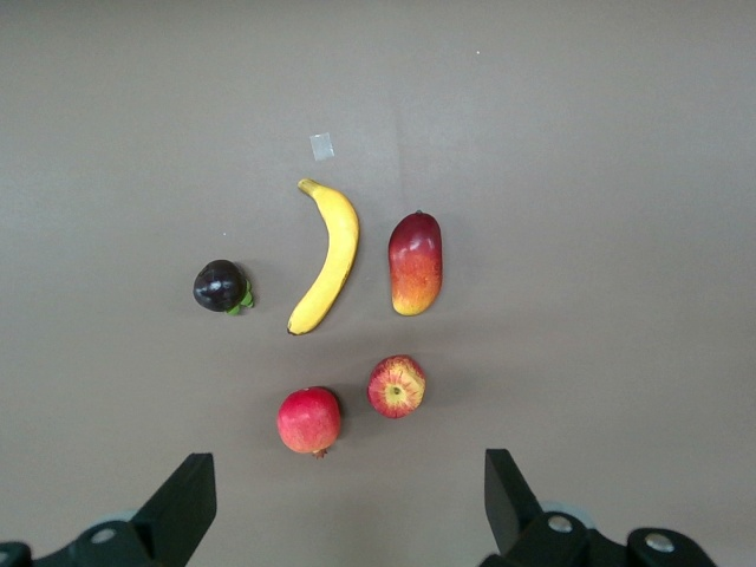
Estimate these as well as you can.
Between the banana @ column 337, row 212 and the red fruit @ column 308, row 414, what's the distance? Answer in centimetres. Answer in JSON.
=> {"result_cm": 24.0}
Test: the apple @ column 397, row 377 width greater than 3.5 cm? Answer in JSON.
=> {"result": true}
What's the grasp width for the red fruit @ column 308, row 414? Answer in centimetres. Answer in JSON.
=> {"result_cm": 7.3}
